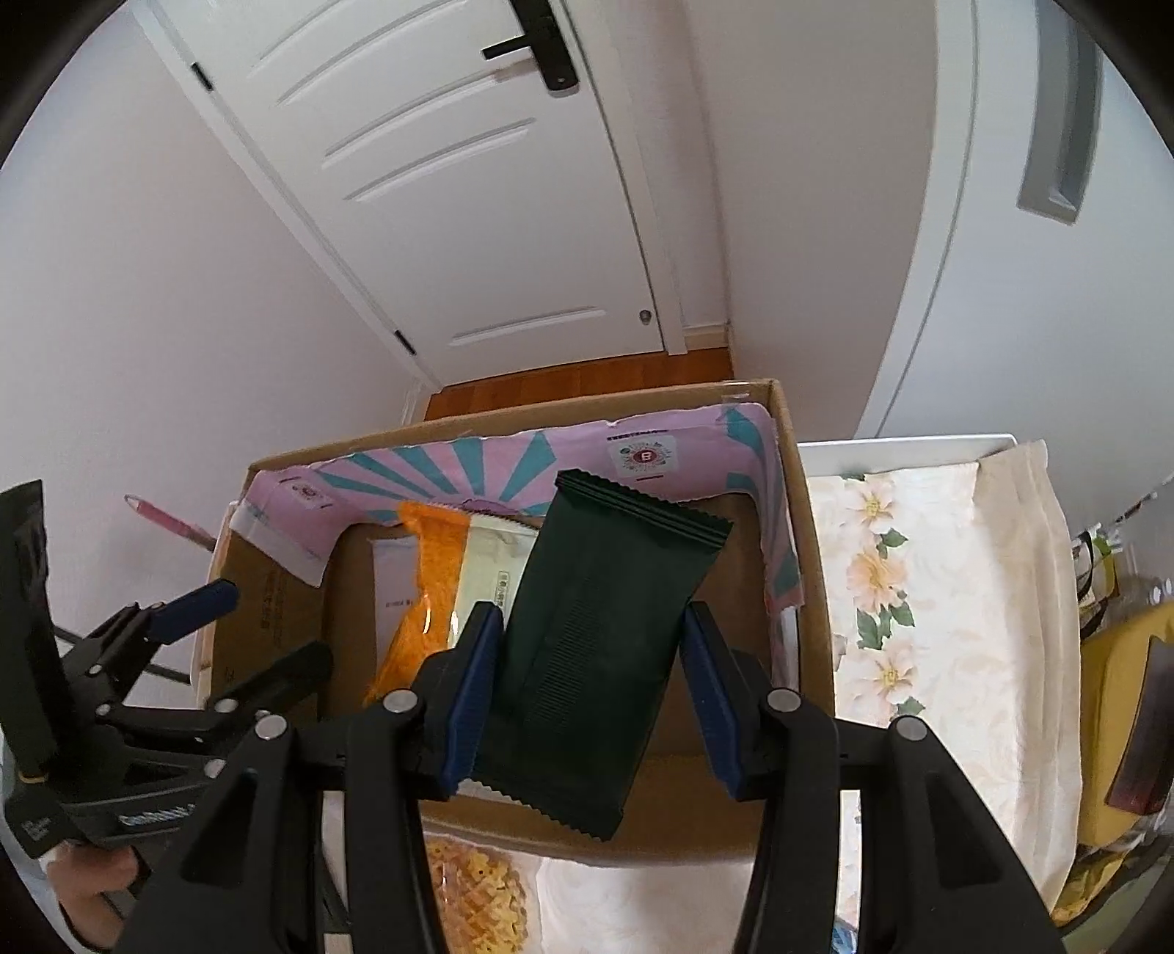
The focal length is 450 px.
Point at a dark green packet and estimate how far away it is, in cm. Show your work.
Pixel: (617, 561)
Edge pixels: (509, 621), (666, 680)
Span in the image = √((666 − 509)² + (680 − 621)²) = 168 px
Physical span ≈ 4.3 cm
Depth = focal length × physical span ÷ span in the image = 450 × 4.3 ÷ 168 = 11.5 cm
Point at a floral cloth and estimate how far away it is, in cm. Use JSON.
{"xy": [952, 597], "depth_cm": 18.8}
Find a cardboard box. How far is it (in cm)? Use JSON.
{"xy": [679, 813], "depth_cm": 12.6}
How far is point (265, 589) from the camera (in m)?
0.233
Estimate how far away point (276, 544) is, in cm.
24.5
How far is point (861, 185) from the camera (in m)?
0.154
